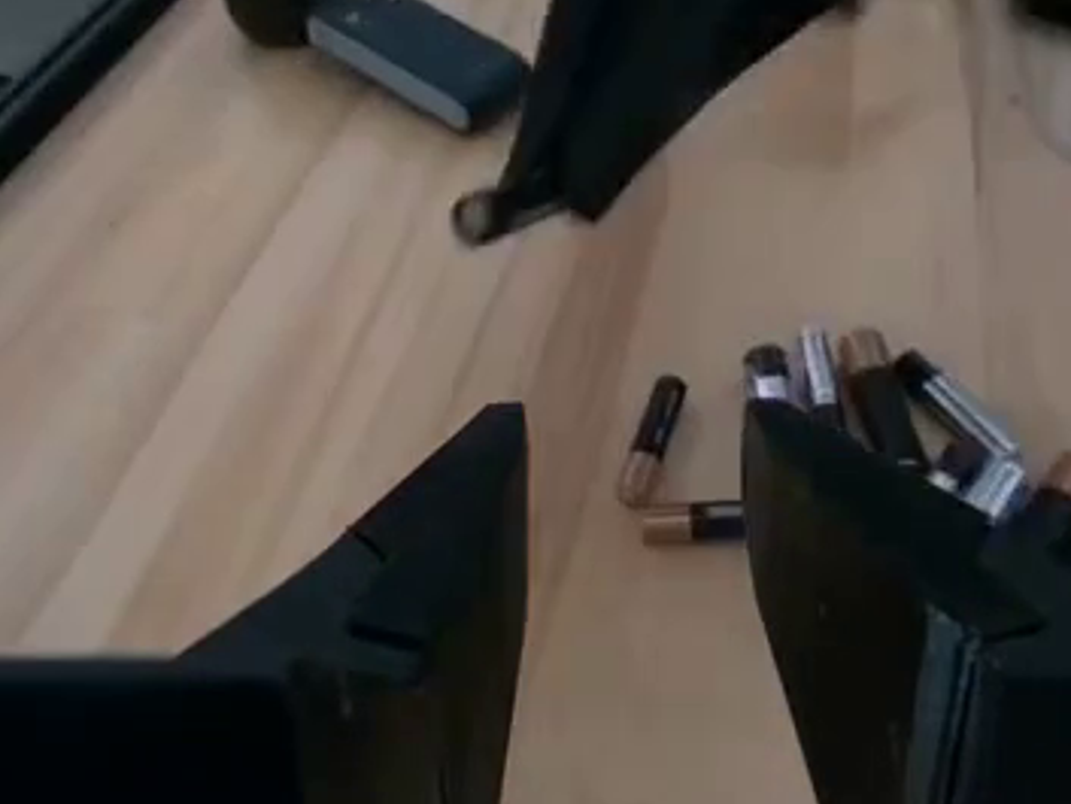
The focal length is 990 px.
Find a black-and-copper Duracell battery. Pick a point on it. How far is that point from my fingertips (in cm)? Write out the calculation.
Where the fingertips would meet: pixel (619, 450), depth ≈ 11.0 cm
Black-and-copper Duracell battery: pixel (665, 392), depth ≈ 29.8 cm
Forward = object depth - fingertip depth = 29.8 - 11.0 = 18.8 cm
Right of the fingertips ≈ 3.1 cm
Down from the fingertips ≈ 1.6 cm
Total distance = sqrt(forward^2 + right^2 + down^2) = sqrt(18.8^2 + 3.1^2 + 1.6^2) = 19.1 cm
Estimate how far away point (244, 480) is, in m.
0.297
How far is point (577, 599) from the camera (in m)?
0.263
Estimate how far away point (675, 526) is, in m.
0.269
